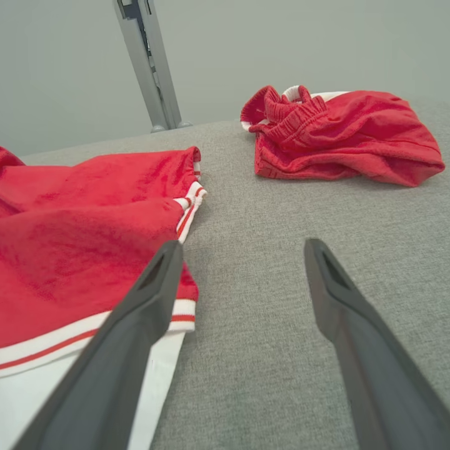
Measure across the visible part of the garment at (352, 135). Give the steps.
Actual size: about 17.4 cm
Endpoints: (246, 129), (435, 141)
Size in the image = sqrt((435 - 246)^2 + (141 - 129)^2) = 189 px
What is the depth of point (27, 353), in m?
0.172
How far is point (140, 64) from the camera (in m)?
0.678
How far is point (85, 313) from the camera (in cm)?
18.2
